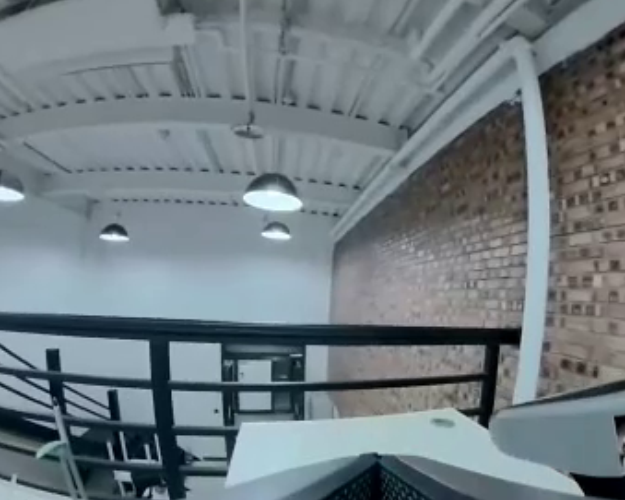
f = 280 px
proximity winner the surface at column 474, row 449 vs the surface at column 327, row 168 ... the surface at column 474, row 449
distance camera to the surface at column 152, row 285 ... 18.8 feet
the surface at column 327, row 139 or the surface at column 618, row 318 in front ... the surface at column 618, row 318
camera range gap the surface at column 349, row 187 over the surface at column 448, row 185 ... 10.1 feet
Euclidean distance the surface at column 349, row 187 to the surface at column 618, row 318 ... 15.5 feet
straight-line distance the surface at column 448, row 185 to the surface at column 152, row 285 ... 19.2 feet
